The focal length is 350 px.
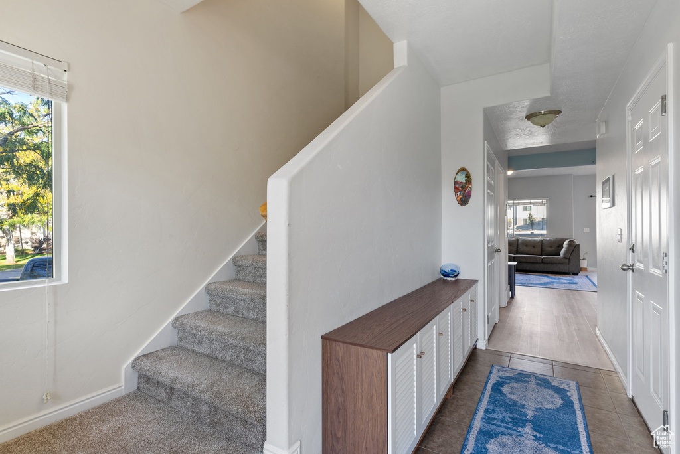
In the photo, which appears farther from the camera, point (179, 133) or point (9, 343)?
point (179, 133)

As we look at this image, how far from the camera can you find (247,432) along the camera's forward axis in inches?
65.3

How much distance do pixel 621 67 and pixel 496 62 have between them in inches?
35.2

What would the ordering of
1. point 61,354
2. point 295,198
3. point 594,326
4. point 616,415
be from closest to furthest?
point 295,198
point 61,354
point 616,415
point 594,326

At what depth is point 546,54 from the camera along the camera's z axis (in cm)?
290

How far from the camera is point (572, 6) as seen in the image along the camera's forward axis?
1.95m

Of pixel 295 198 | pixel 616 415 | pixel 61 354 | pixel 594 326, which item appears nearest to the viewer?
pixel 295 198

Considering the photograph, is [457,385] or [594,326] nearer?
[457,385]

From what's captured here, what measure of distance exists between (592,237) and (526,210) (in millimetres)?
1777

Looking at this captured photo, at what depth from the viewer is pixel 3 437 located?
1637 mm

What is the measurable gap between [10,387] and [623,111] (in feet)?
13.7

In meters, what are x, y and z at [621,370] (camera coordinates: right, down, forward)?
(2.19, 1.12, 2.71)

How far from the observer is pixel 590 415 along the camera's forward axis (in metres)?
2.22

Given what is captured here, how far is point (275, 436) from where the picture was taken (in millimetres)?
1445

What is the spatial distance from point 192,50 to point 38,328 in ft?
6.41

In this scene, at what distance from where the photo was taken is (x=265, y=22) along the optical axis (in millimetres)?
3131

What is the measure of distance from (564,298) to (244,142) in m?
5.62

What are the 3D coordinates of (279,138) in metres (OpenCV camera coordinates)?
(-0.57, -0.84, 3.28)

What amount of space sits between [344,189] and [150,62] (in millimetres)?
1534

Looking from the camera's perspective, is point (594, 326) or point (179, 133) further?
point (594, 326)

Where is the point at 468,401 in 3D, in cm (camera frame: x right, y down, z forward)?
(87, 119, 237)

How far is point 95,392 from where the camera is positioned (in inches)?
77.2

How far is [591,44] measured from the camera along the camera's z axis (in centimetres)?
232
